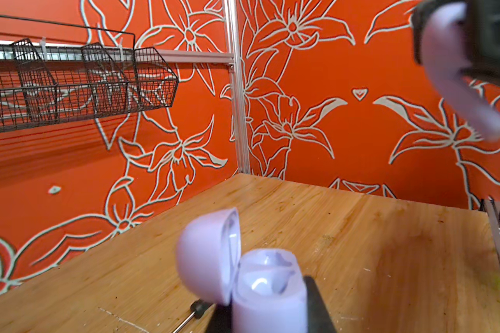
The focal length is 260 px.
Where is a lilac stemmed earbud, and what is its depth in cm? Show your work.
Pixel: (454, 75)
Edges: (435, 10), (479, 135)
Apparent span = sqrt((479 - 435)^2 + (135 - 10)^2) = 133 px
Physical span: about 3.1 cm
Distance from the camera = focal length * physical span / apparent span = 260 * 3.1 / 133 = 6.1 cm
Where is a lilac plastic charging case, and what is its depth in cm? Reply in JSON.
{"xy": [269, 313], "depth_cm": 6.2}
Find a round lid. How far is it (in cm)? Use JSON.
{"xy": [207, 253], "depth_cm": 6.9}
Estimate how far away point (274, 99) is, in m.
0.910
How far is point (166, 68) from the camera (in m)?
0.716
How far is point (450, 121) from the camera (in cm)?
64.1
